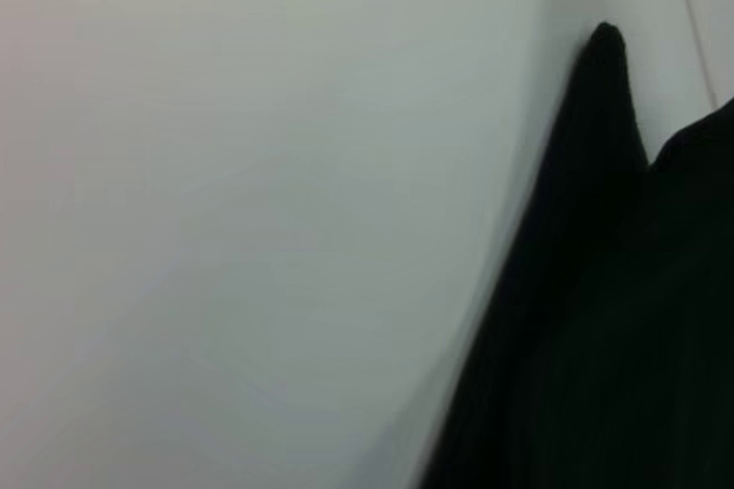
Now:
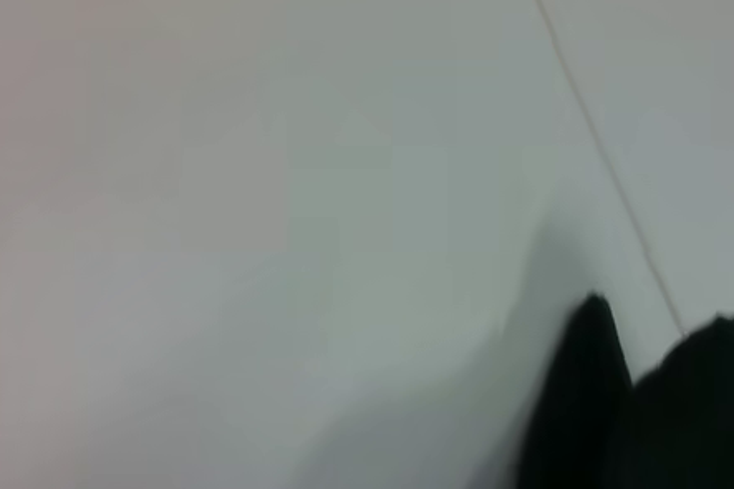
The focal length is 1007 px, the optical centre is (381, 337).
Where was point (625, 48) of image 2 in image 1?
out of view
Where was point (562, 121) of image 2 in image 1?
out of view
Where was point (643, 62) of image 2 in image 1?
out of view
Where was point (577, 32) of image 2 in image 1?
out of view
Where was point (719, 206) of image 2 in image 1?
out of view
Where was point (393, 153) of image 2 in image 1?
out of view
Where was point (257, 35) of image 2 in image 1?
out of view
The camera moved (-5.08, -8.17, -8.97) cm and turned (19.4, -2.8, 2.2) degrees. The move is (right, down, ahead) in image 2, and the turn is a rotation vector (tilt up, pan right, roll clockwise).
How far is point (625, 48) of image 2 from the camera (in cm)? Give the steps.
Match in image 1: out of view, so can't triangulate
Estimated depth ≈ 41.7 cm
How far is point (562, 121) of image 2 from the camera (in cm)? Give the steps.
Match in image 1: out of view, so can't triangulate
Estimated depth ≈ 34.1 cm
